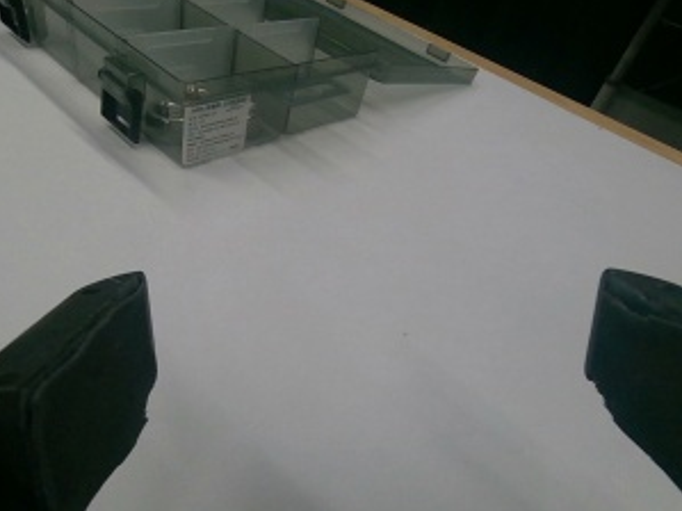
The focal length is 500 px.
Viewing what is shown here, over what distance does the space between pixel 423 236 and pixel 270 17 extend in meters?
0.19

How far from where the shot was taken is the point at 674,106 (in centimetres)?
144.5

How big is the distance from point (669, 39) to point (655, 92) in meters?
0.14

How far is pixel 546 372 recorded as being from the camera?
0.609 feet

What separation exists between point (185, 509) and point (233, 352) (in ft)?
0.16

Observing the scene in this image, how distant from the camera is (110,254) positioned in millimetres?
176

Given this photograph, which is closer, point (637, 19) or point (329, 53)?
point (329, 53)

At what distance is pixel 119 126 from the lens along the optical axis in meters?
0.23

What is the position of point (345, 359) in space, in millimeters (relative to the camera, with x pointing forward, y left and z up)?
(167, -1, -35)

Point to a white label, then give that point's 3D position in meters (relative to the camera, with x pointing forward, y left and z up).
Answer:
(215, 128), at (0.222, 0.057, 0.057)

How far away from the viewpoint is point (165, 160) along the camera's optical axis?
0.23m

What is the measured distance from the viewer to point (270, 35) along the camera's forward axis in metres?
0.28

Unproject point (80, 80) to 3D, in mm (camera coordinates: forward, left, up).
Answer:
(258, 137, 92)

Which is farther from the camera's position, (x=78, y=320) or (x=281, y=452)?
(x=281, y=452)

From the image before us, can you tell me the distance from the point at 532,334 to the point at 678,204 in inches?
7.91

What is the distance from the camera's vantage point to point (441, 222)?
24.2cm

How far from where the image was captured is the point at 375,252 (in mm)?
213

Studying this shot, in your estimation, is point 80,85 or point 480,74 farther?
point 480,74
